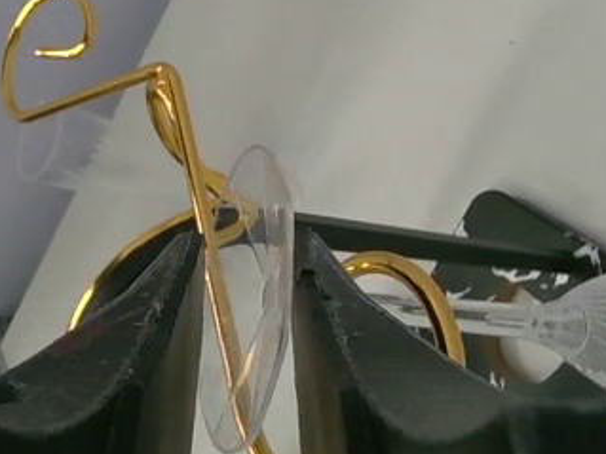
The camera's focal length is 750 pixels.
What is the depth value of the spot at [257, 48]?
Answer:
64.7 centimetres.
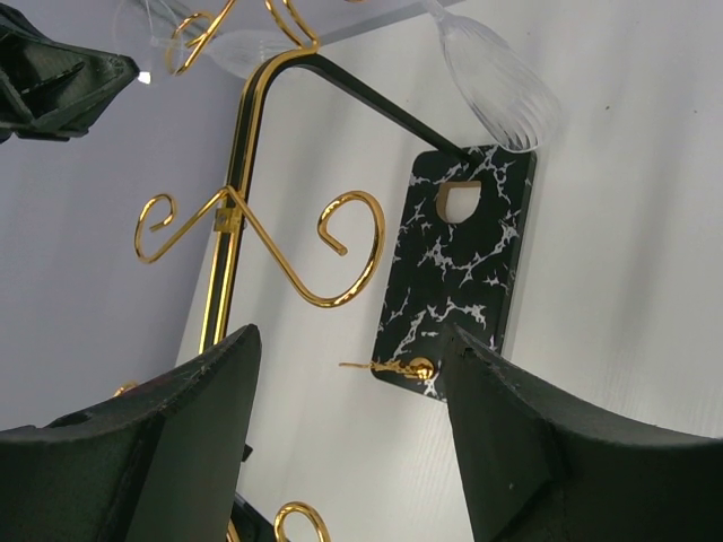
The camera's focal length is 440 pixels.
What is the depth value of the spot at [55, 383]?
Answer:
74.7 centimetres.
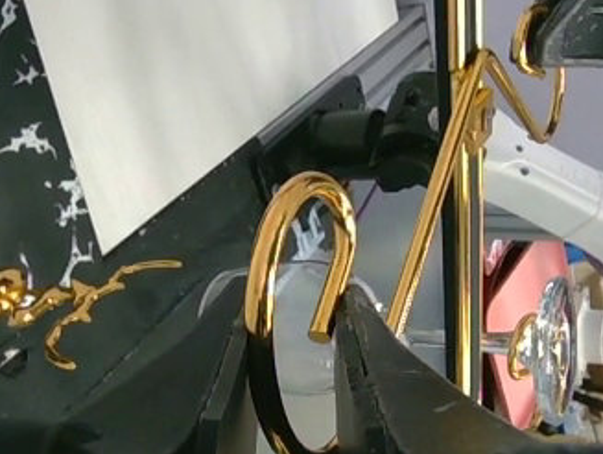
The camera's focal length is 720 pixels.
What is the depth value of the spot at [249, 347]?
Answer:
11.0 centimetres.
